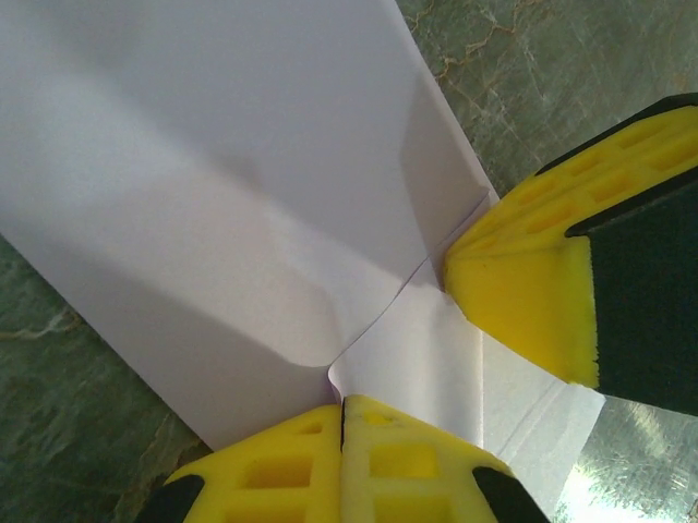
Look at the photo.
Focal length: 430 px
Query: Does the sheet near [218, 163] sit beyond the 0.04 meters mark from the camera?
Result: Yes
Query: Please identify which of point [408, 287] and point [187, 397] is nearest the camera.
Result: point [187, 397]
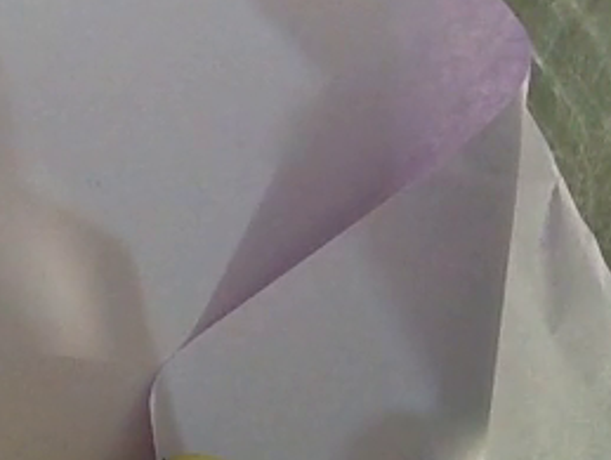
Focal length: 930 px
Query: Does point [369, 296] sit beyond the 0.24 meters mark from the camera?
Result: No
Query: Please identify which of point [569, 180] and point [218, 447] is nearest the camera.
Result: point [218, 447]
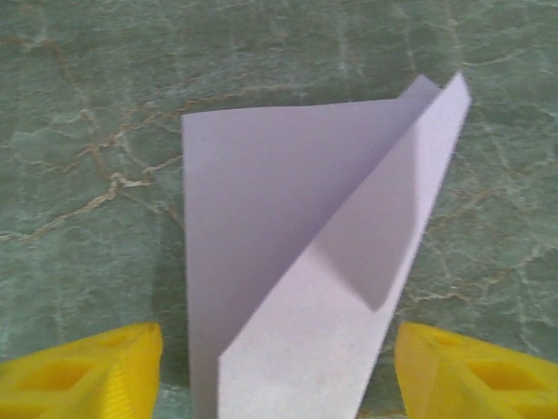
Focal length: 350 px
Query: Does the paper plane near [292, 265] sit beyond the 0.07 meters mark from the camera?
Result: Yes
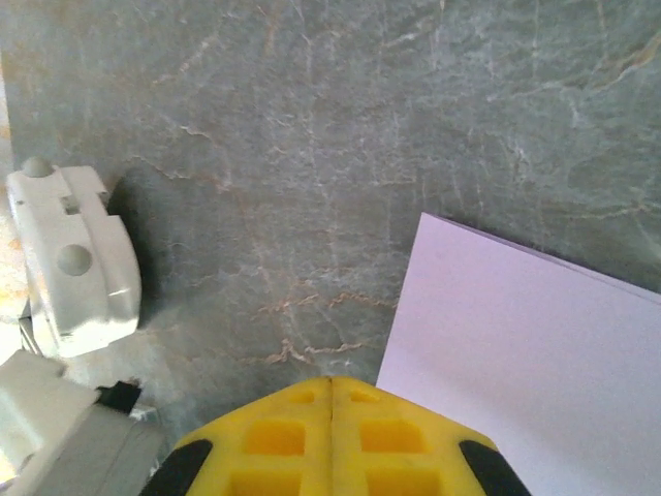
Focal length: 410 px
Query: Does the paper near [517, 352] sit beyond the 0.038 meters mark from the camera?
Result: Yes
